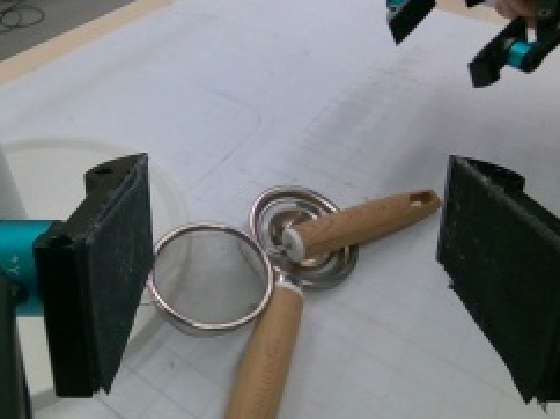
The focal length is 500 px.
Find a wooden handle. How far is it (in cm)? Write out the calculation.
Location: (267, 362)
Opposite edges: (243, 359), (287, 372)
Span in pixels = √((287 − 243)² + (372 − 359)²) = 46 px
True span ≈ 2.2 cm
Depth = focal length × true span ÷ span in pixels = 500 × 2.2 ÷ 46 = 23.9 cm
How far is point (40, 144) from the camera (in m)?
0.376
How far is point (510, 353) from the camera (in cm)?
7.9
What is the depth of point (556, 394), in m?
0.071
